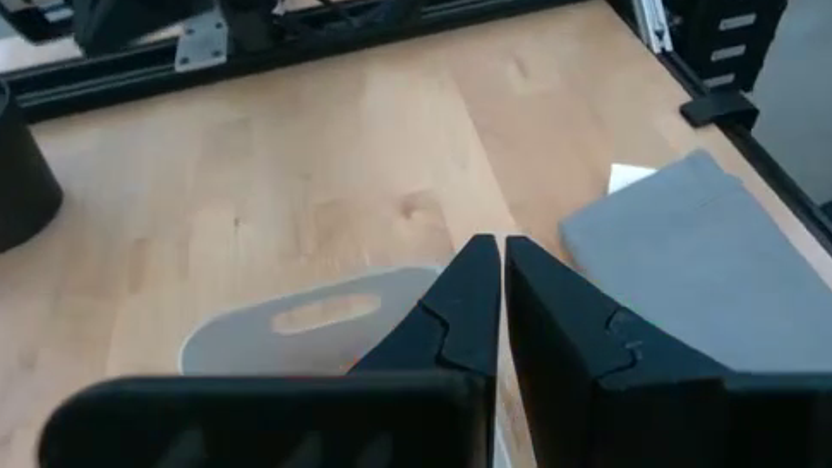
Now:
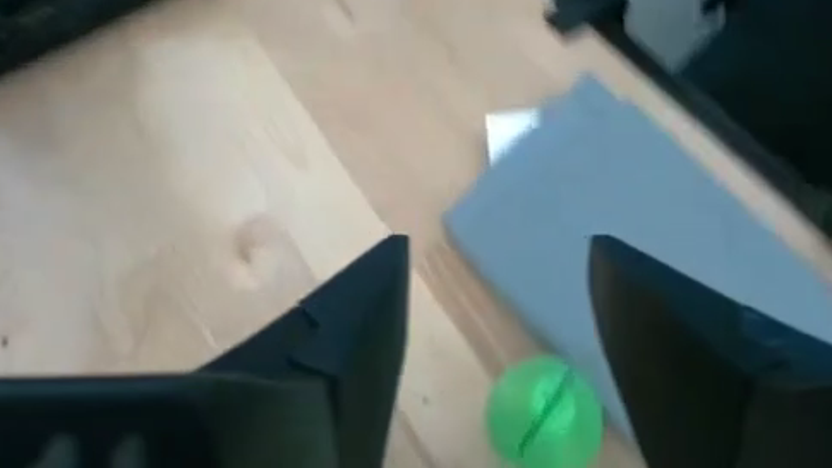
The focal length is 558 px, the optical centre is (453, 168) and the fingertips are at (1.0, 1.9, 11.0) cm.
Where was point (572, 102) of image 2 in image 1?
[684, 165]
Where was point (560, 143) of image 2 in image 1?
[667, 193]
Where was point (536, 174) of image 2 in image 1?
[641, 209]
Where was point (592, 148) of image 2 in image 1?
[694, 202]
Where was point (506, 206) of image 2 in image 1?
[612, 225]
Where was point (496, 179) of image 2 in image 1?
[608, 206]
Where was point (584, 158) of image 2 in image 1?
[684, 208]
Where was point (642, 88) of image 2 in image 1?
[751, 174]
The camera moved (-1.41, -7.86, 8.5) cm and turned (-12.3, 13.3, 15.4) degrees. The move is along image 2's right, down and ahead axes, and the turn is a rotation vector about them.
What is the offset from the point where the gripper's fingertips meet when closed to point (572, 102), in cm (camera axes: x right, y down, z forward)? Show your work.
In image 1: (684, 165)
Lens distortion: small
Corrected for the turn = (684, 165) rotated by (12.3, -13.3, -15.4) degrees = (525, 5)
Disparity in y = 5 − 102 = -97 px
Pixels from centre = 5 − 168 = -163 px
Depth = (focal length × move down − pixels from centre × move ahead) / disparity = (558 × (-7.86) − (-163) × 8.5) / (-97) = (-4385.88 − (-1385.5)) / (-97) = -3000.38 / (-97) = 30.9 cm
Right of the camera = (x − centre x) × depth / focal length = (572 − 453) × 30.9 / 558 = 6.6 cm
Down from the camera = (y − centre y) × depth / focal length = (102 − 168) × 30.9 / 558 = -3.7 cm
Offset = (right, down, depth) − fingertips = (6.6, -3.7, 30.9) − (1.0, 1.9, 11.0) = (5.6, -5.6, 19.9) cm
Is that point where the fingertips would close? no
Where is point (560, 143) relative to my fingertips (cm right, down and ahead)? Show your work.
In image 1: (667, 193)
Lens distortion: small
Corrected for the turn = (667, 193) rotated by (12.3, -13.3, -15.4) degrees = (516, 36)
Disparity in y = 36 − 143 = -107 px
Pixels from centre = 36 − 168 = -132 px
Depth = (focal length × move down − pixels from centre × move ahead) / disparity = (558 × (-7.86) − (-132) × 8.5) / (-107) = (-4385.88 − (-1122)) / (-107) = -3263.88 / (-107) = 30.5 cm
Right of the camera = (x − centre x) × depth / focal length = (560 − 453) × 30.5 / 558 = 5.8 cm
Down from the camera = (y − centre y) × depth / focal length = (143 − 168) × 30.5 / 558 = -1.4 cm
Offset = (right, down, depth) − fingertips = (5.8, -1.4, 30.5) − (1.0, 1.9, 11.0) = (4.8, -3.3, 19.5) cm
Is that point where the fingertips would close? no
